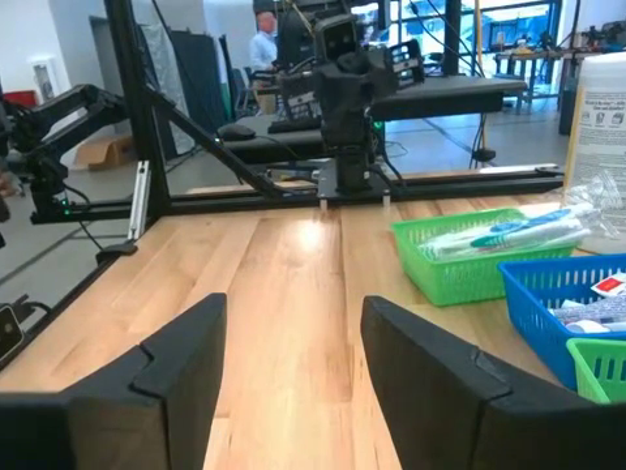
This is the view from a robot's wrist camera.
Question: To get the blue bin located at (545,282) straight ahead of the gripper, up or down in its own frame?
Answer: Down

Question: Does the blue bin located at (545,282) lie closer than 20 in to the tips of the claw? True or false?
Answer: True

